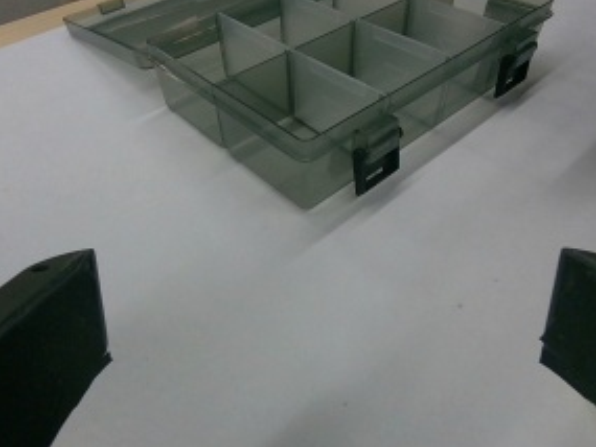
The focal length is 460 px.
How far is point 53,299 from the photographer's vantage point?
0.071 m

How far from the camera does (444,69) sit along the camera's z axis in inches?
8.66

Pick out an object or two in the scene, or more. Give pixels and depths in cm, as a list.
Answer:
- box [314, 80]: 23.0 cm

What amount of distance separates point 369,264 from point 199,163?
0.352 ft

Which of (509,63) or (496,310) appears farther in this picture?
(509,63)

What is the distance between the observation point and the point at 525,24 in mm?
244

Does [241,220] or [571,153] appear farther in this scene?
[571,153]

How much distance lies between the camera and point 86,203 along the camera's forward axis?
0.223 m

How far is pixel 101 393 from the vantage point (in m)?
0.158

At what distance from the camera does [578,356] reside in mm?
74

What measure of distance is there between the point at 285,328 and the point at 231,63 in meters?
0.175

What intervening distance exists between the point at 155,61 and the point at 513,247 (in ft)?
0.662

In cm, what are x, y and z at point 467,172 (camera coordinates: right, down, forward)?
(8.7, -2.6, 23.4)

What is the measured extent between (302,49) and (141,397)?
0.183 m

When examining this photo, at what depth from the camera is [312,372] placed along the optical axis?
0.163m

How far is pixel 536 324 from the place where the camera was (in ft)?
0.573

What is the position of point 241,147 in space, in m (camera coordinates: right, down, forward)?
(-0.029, -0.039, 0.233)

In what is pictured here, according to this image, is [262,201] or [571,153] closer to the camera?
[262,201]
